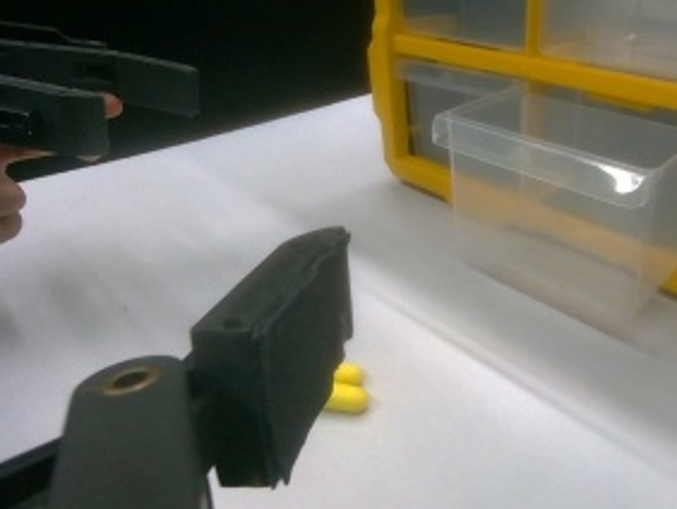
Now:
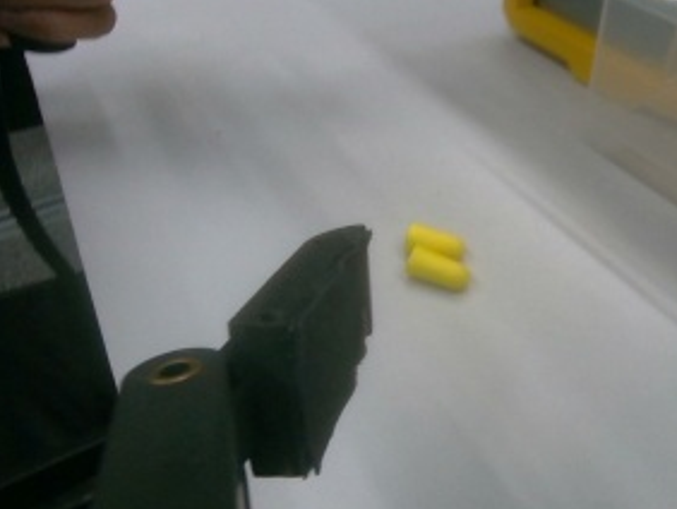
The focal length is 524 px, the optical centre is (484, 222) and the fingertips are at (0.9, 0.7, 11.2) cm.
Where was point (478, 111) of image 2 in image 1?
[370, 250]
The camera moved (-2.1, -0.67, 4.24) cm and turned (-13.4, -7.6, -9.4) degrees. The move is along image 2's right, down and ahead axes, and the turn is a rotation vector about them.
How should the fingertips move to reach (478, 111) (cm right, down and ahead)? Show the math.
Match in image 1: (370, 250)
Lens distortion: small
Without the rotation = (370, 250) rotated by (13.4, 7.6, 9.4) degrees = (447, 114)
Disparity in x = 447 - 478 = -31 px
Pixels from centre = 447 - 484 = -37 px
Depth = (focal length × move right - pixels from centre × move ahead) / disparity = (524 × (-2.1) - (-37) × 4.24) / (-31) = (-1100.4 - (-156.88)) / (-31) = -943.52 / (-31) = 30.4 cm
Right of the camera = (x - centre x) × depth / focal length = (478 - 484) × 30.4 / 524 = -0.3 cm
Down from the camera = (y - centre y) × depth / focal length = (111 - 222) × 30.4 / 524 = -6.4 cm
Offset = (right, down, depth) - fingertips = (-0.3, -6.4, 30.4) - (0.9, 0.7, 11.2) = (-1.2, -7.1, 19.2) cm
Between the fingers? no
